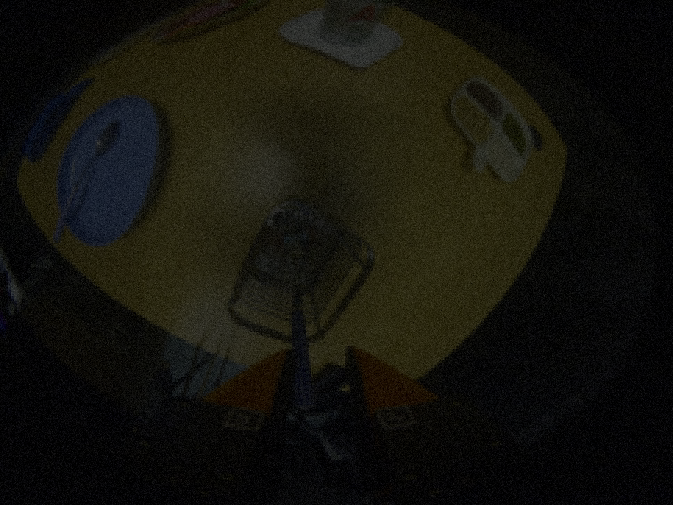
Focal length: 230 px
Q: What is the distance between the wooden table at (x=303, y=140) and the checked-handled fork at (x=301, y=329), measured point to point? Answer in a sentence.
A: The segment joining the wooden table at (x=303, y=140) and the checked-handled fork at (x=301, y=329) has a length of 202 millimeters.
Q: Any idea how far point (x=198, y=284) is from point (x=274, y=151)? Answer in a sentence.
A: The distance of point (x=198, y=284) from point (x=274, y=151) is about 195 millimeters.
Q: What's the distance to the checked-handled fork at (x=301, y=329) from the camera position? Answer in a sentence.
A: The range from the camera to the checked-handled fork at (x=301, y=329) is 160 millimeters.
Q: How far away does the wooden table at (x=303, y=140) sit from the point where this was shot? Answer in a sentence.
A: The camera depth at the wooden table at (x=303, y=140) is 207 millimeters.
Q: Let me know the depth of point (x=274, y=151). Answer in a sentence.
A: Point (x=274, y=151) sits 206 millimeters from the camera.
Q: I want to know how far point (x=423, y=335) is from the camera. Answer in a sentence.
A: The depth of point (x=423, y=335) is 342 millimeters.
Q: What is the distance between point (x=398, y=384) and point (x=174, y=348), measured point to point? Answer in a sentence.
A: From point (x=398, y=384) to point (x=174, y=348) it is 1629 millimeters.
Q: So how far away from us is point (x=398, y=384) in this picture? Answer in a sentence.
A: Point (x=398, y=384) is at a depth of 92 millimeters.
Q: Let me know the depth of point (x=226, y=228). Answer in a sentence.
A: The range from the camera to point (x=226, y=228) is 225 millimeters.
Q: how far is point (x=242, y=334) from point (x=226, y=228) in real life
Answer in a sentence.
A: The segment joining point (x=226, y=228) and point (x=242, y=334) has a length of 169 millimeters.
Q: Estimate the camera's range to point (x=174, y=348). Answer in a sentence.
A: Along the camera's viewing axis, point (x=174, y=348) is 1112 millimeters out.
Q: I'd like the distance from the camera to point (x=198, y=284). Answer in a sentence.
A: The distance from the camera to point (x=198, y=284) is 240 millimeters.
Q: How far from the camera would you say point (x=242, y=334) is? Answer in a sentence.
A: The photo places point (x=242, y=334) at a depth of 278 millimeters.
